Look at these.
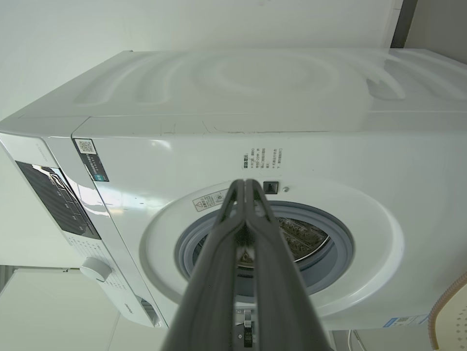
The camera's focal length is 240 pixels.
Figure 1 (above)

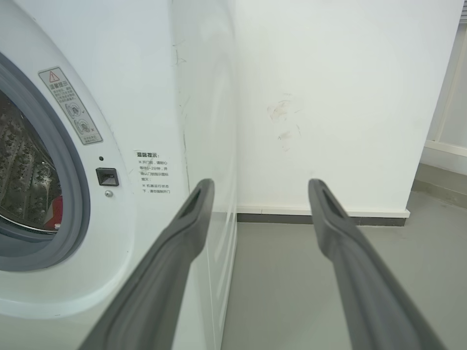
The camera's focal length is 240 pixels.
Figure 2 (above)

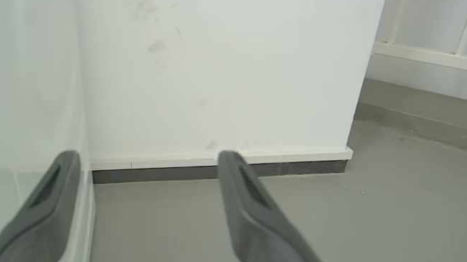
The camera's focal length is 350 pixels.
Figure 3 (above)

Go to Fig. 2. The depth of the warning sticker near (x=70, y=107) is 26.4 cm.
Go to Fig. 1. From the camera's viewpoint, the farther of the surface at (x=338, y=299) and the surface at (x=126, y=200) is the surface at (x=338, y=299).
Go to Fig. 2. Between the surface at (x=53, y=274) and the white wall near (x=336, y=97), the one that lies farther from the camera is the white wall near (x=336, y=97).
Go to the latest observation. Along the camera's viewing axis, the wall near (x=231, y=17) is 83.3 cm out.
